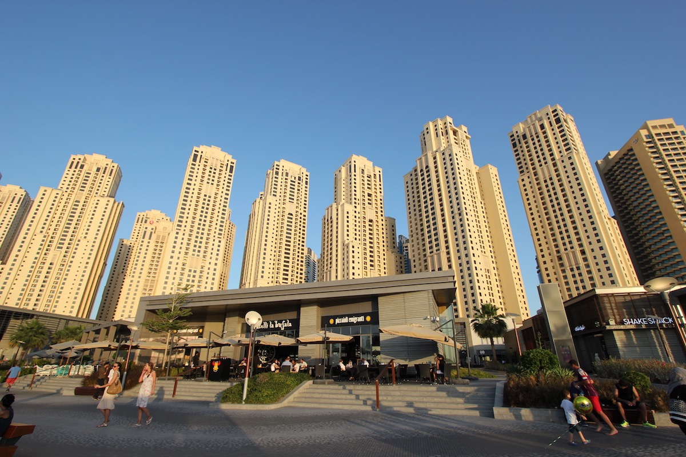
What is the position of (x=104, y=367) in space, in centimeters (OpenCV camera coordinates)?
(-1190, 691, 1645)

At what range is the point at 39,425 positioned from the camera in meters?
8.88

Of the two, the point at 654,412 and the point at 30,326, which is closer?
the point at 654,412

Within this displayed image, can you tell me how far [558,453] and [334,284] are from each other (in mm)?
18029

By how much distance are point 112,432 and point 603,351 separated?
37.3m

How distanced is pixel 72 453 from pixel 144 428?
2897mm

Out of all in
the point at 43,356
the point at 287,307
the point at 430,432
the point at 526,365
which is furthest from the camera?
the point at 43,356

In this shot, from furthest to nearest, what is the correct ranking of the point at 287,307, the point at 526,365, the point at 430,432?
1. the point at 287,307
2. the point at 526,365
3. the point at 430,432

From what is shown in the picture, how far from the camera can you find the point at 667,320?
2841 cm

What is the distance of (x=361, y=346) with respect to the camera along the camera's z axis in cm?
2256

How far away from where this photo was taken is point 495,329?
49.6 meters

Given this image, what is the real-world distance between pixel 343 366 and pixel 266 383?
20.4 feet

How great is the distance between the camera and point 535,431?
797 cm

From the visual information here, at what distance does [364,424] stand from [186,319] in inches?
1022

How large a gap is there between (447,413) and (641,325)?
28.7m

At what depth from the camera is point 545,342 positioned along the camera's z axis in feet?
132

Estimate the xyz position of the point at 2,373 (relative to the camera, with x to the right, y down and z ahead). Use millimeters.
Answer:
(-27529, 11765, 26688)

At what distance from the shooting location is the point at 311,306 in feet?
81.5

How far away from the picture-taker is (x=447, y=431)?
821cm

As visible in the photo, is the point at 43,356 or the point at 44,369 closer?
the point at 44,369

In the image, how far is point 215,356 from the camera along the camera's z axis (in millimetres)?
26812

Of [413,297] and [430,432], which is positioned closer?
[430,432]

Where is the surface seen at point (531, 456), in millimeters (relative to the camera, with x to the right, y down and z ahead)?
(3335, 4034, 5844)
